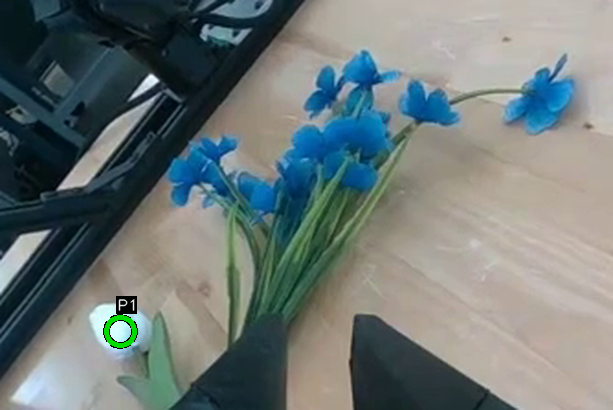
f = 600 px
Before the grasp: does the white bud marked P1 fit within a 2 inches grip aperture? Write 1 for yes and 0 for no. 1
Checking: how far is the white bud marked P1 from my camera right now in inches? 14.6 inches
